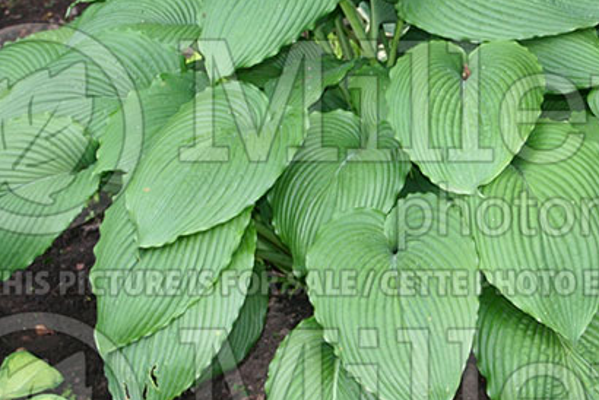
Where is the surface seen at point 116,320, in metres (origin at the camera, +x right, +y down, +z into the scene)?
(-0.31, 0.21, 1.78)

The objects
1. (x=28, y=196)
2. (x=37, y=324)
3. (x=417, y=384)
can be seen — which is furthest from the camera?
(x=37, y=324)

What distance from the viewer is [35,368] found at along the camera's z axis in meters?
2.06

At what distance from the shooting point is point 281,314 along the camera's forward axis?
91.7 inches

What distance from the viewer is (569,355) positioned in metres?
1.79

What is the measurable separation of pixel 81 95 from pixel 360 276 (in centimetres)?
73

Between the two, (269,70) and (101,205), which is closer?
(269,70)

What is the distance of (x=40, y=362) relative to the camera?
207 cm

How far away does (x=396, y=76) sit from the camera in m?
1.81

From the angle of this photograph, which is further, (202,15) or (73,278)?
(73,278)

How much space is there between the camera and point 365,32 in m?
2.27

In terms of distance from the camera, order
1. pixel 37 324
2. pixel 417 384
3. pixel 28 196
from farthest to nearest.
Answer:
pixel 37 324 → pixel 28 196 → pixel 417 384

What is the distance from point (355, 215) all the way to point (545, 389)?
0.46 metres

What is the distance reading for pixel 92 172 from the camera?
1.90 meters

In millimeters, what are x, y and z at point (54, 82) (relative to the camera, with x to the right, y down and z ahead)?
(-493, -239, 2067)

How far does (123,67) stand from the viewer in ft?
6.67

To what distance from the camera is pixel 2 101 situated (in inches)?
82.4

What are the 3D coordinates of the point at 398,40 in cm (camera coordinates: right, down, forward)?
(21, -35, 216)

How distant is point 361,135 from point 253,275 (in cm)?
39

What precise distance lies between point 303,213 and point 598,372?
606mm

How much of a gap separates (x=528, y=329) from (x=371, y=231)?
1.10 feet

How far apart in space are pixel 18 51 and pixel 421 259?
3.58 ft
